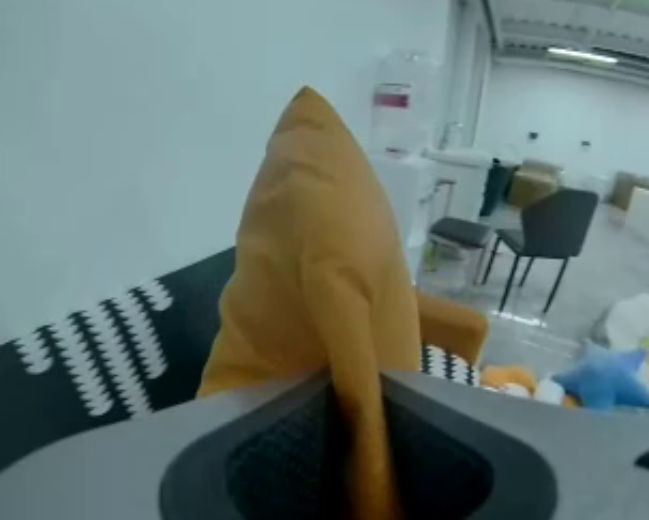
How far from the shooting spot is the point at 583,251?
8.857ft

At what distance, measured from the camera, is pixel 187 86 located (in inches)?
22.72

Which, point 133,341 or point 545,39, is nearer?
point 133,341

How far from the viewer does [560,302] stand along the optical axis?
73.61 inches

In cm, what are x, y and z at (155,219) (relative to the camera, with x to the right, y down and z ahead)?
(-35.2, -7.7, 62.7)

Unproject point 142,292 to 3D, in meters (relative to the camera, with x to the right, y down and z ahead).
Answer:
(-0.374, 0.074, 0.626)

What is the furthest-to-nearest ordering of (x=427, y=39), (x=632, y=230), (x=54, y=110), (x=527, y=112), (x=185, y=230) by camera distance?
(x=527, y=112) → (x=632, y=230) → (x=427, y=39) → (x=185, y=230) → (x=54, y=110)

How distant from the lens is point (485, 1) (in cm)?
307.7

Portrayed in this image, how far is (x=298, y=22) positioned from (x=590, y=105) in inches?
229.94

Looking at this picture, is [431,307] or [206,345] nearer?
[206,345]

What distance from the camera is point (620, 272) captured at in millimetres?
2275

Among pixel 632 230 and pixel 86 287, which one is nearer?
pixel 86 287

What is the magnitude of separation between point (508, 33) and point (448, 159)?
379.4 cm

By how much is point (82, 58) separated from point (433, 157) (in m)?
2.256

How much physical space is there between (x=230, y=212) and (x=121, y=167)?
31.4cm

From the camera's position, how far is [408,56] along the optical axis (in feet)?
3.780

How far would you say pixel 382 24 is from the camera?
3.827 feet

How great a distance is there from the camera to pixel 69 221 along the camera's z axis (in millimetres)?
475

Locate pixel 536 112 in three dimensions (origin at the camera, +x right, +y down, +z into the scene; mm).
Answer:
(3650, -2449, 4505)

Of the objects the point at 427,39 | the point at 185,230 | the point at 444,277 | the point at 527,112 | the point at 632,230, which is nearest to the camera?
the point at 185,230

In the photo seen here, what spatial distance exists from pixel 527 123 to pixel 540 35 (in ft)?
4.951

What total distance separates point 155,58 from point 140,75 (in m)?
0.046

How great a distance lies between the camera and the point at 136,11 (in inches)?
16.64
